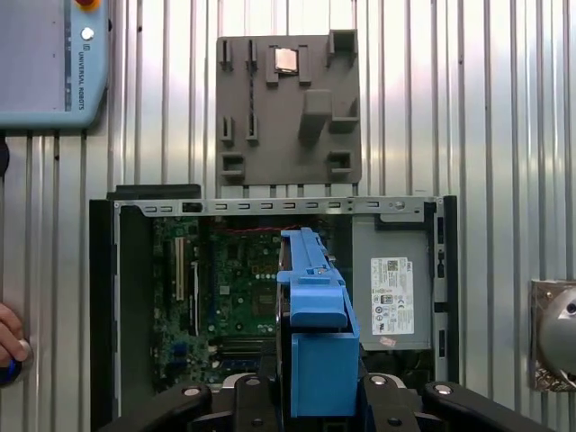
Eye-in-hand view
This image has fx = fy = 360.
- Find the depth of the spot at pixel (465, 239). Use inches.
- 20.6 in
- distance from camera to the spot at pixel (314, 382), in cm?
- 11.0 cm
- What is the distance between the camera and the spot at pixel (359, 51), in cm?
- 52.8 cm
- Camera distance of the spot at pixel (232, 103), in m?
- 0.516 m
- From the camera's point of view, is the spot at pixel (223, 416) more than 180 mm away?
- no
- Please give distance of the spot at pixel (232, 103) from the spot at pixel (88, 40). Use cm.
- 21.2 cm
